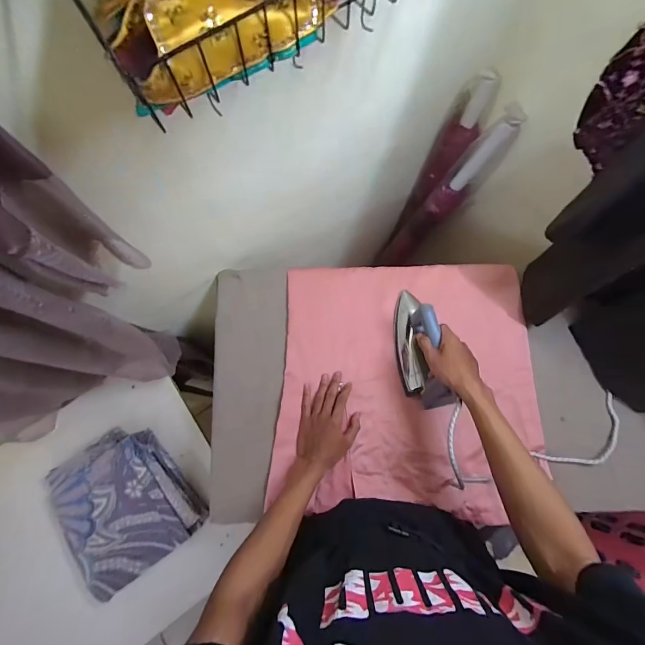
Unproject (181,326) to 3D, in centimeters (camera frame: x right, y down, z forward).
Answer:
(-28.6, 0.8, 71.2)

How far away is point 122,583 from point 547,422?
82.7cm

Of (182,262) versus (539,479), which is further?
(182,262)

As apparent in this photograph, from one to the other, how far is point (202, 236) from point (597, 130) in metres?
0.654

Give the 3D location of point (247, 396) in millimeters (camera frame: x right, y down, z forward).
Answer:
(-138, 137, 651)

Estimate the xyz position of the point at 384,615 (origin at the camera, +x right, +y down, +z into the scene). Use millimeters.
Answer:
(52, 249, 298)

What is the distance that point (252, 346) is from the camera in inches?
26.54

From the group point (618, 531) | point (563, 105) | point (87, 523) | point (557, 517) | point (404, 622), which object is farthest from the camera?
point (618, 531)

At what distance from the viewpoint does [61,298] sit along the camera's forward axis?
0.417 m

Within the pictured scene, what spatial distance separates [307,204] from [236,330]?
0.339 metres

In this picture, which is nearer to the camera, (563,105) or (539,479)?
(539,479)

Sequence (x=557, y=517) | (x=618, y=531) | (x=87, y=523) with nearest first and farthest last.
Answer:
(x=557, y=517) < (x=87, y=523) < (x=618, y=531)

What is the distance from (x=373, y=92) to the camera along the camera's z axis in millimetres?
687

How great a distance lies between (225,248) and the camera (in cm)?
72.5

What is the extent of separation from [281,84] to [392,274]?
1.347ft

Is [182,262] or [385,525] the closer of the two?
[385,525]

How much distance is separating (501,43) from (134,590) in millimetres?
1175

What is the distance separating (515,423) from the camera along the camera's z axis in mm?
643

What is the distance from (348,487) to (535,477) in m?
0.293

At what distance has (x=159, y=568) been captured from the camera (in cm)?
65.8

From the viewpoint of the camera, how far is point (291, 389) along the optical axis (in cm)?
65.5

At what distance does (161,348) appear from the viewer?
0.691 metres

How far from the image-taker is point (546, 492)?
413 millimetres
